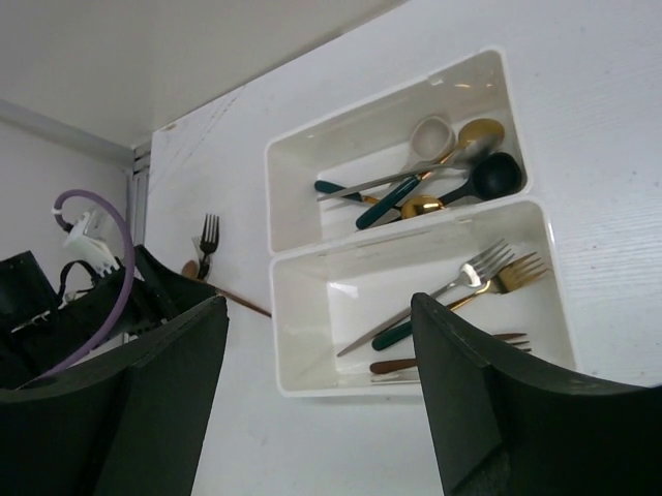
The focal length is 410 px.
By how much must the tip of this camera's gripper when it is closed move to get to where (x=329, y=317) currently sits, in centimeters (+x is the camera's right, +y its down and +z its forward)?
(0.1, 6.0, 33.4)

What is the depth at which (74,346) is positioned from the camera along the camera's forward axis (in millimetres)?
391

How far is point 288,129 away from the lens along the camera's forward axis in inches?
23.10

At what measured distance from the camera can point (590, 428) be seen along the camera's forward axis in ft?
0.156

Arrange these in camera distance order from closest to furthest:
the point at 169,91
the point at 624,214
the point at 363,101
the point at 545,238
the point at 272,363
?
the point at 545,238 < the point at 624,214 < the point at 363,101 < the point at 272,363 < the point at 169,91

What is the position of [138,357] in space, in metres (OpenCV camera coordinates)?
(-0.043, 0.023, 0.089)

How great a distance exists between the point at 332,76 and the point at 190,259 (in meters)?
0.352

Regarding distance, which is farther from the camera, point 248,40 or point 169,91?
point 169,91

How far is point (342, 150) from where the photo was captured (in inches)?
19.27

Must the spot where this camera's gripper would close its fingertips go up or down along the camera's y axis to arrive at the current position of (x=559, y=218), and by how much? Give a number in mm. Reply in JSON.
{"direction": "up", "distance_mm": 49}

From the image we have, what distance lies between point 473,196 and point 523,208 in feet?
0.322

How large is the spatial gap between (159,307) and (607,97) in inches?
19.53

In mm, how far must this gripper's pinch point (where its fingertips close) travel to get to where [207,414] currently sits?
52

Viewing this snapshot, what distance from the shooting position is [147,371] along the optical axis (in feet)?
0.280

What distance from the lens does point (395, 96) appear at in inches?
15.60

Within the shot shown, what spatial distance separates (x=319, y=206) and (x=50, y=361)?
327 millimetres

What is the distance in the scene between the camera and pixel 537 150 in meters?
0.398

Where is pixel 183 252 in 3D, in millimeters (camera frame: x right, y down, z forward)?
(-243, 3, 665)

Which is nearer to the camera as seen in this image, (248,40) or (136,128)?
(248,40)

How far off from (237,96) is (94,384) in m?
0.660

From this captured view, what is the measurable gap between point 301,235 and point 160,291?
169 mm

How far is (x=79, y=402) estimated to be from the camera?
6.3cm

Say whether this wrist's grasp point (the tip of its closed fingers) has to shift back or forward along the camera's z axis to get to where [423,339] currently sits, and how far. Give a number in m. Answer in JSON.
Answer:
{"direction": "back", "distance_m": 0.021}

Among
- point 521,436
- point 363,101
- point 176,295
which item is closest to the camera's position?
point 521,436

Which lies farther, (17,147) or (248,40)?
(17,147)

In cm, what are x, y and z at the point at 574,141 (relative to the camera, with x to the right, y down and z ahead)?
(22.8, -10.4, 38.1)

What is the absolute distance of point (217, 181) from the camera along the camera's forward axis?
650 mm
